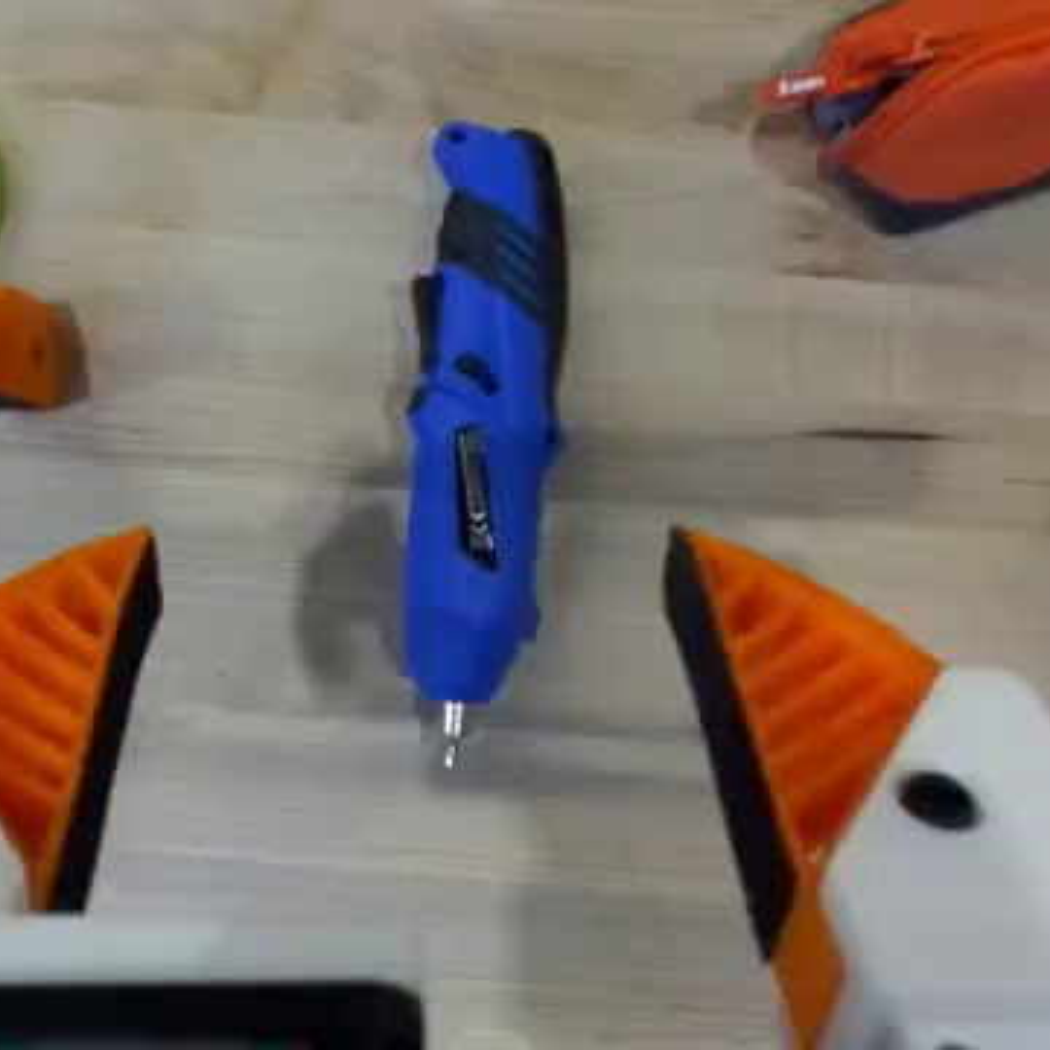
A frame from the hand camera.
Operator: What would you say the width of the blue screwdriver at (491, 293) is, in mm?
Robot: roughly 51 mm
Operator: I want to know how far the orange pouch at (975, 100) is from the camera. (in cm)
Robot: The depth is 32.3 cm.
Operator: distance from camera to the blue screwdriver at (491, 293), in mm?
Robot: It's about 365 mm away.
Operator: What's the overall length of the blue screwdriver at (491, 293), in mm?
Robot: around 198 mm
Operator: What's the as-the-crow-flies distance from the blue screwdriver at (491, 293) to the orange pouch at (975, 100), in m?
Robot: Around 0.158 m.
